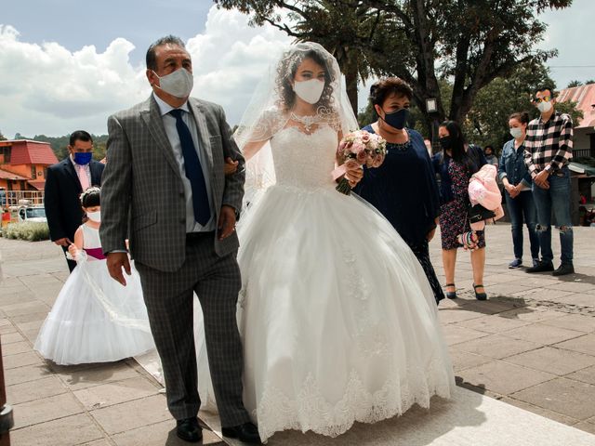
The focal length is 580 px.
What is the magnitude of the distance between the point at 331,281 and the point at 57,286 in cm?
721

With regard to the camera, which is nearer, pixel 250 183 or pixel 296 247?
pixel 296 247

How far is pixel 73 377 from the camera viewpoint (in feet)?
14.6

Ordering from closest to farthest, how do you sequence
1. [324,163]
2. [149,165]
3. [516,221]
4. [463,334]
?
[149,165]
[324,163]
[463,334]
[516,221]

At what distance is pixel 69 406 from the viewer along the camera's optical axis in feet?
12.5

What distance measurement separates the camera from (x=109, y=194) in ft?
9.65

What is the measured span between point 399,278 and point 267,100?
1456mm

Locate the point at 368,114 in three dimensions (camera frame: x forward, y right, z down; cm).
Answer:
(4394, 538, -819)

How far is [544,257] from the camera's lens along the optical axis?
744 centimetres

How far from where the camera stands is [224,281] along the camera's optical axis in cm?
307

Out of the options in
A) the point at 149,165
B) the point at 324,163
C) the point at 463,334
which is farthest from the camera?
the point at 463,334

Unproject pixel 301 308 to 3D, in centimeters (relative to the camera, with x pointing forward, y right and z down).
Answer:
(298, 2, 44)

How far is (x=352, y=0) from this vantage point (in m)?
19.8

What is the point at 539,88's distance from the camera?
743 cm

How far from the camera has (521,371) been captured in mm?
3924

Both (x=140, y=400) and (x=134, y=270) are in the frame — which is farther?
(x=134, y=270)

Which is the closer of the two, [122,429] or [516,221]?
[122,429]

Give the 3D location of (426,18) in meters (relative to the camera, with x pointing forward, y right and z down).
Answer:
(18.20, 4.04, -6.43)

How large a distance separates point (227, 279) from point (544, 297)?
166 inches

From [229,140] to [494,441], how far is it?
2097 millimetres

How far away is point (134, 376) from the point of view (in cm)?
439

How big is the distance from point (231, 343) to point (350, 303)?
66 centimetres

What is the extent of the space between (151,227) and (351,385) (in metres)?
1.29
